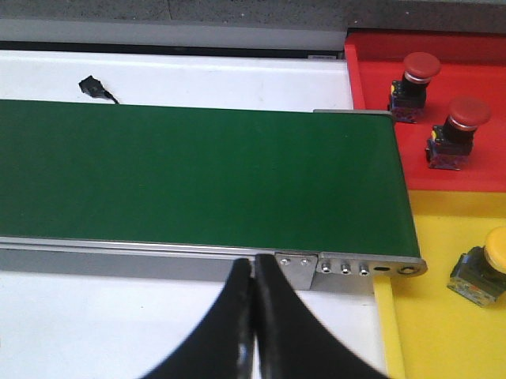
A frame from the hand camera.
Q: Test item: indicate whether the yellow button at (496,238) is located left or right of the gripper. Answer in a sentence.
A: Pretty sure it's right.
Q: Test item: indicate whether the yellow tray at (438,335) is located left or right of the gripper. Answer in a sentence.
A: Pretty sure it's right.
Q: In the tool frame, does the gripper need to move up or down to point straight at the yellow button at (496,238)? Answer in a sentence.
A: The gripper should go down.
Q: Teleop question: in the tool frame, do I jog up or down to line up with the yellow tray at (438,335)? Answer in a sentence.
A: Go down.
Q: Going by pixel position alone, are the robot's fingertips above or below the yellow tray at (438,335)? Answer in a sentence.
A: In the shot, the robot's fingertips are above the yellow tray at (438,335).
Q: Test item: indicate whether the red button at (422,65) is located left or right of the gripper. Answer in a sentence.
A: Pretty sure it's right.
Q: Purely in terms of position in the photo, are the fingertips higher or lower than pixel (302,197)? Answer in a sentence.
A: In the photo, the fingertips appear lower than pixel (302,197).
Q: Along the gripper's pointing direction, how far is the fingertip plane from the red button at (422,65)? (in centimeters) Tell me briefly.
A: 32.8cm or so.
